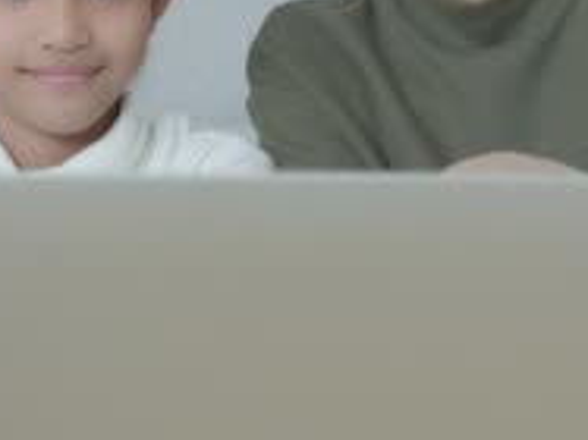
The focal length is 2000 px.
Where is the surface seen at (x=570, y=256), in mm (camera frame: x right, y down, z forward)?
(75, 10, 537)

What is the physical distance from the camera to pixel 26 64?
1170 millimetres

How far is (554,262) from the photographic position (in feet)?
1.77

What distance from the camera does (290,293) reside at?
54 cm

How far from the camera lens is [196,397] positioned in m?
0.56

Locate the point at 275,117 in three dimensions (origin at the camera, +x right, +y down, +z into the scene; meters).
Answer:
(-0.01, -0.06, 1.24)

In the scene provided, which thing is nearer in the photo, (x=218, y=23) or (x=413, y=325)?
(x=413, y=325)

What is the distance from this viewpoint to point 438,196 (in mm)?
520

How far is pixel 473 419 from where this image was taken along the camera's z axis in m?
0.57

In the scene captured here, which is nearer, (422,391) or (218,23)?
(422,391)

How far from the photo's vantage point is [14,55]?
117 cm

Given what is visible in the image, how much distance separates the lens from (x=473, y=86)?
1.22 m

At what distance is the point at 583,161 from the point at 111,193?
71 centimetres

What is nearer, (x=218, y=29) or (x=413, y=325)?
(x=413, y=325)

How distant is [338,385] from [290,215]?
0.06 m

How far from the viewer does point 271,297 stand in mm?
536

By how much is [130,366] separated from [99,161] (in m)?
0.68

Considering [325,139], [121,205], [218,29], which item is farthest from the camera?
[218,29]

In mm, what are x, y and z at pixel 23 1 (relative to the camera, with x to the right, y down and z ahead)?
(-158, -128, 1170)

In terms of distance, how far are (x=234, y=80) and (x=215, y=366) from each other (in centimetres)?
200

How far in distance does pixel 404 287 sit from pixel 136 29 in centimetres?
68

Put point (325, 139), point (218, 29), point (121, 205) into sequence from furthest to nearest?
1. point (218, 29)
2. point (325, 139)
3. point (121, 205)

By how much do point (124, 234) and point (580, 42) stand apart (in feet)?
2.36
